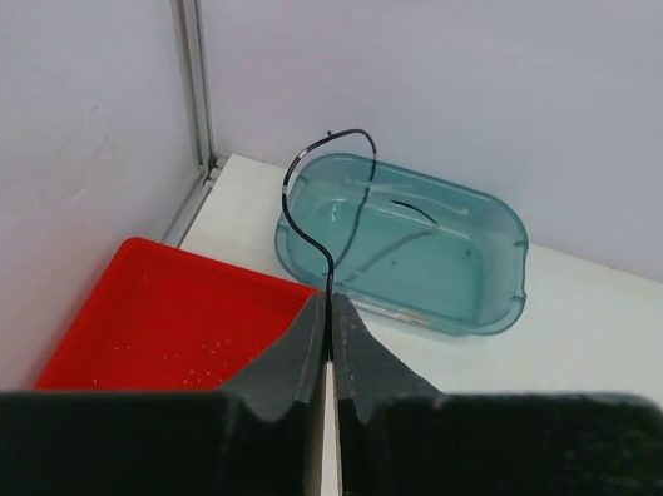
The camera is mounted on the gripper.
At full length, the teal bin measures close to thirty-six centimetres.
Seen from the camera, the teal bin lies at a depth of eighty-one centimetres.
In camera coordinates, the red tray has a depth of sixty-eight centimetres.
